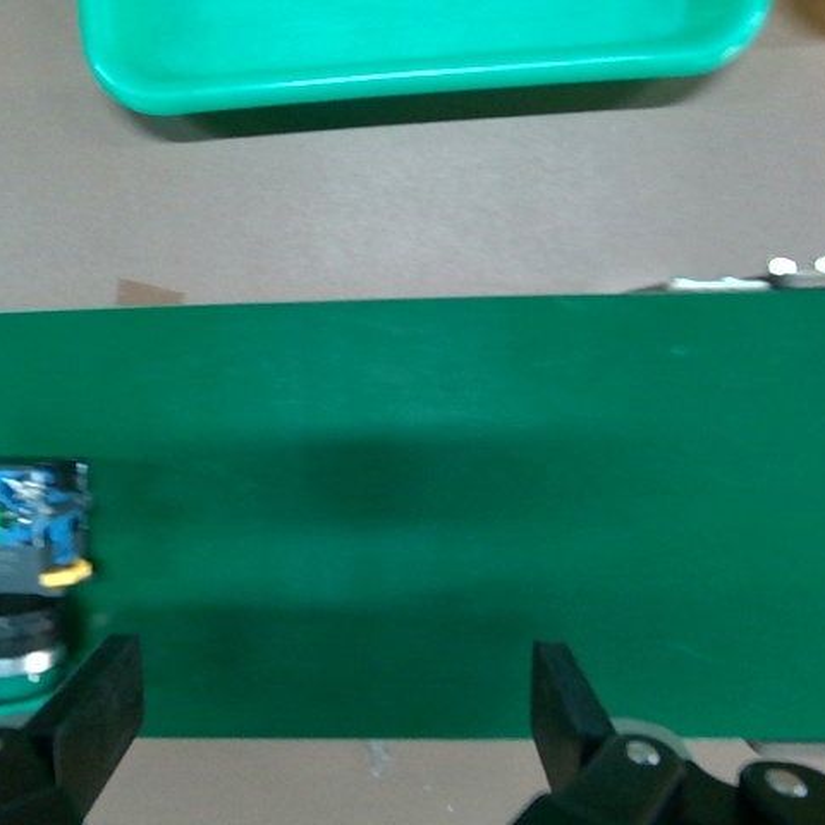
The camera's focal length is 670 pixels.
By my estimate, the green-capped button @ (6, 574) is 8 inches from the camera.
Taken left-right from the claw, the green-capped button @ (6, 574) is located 4 inches left.
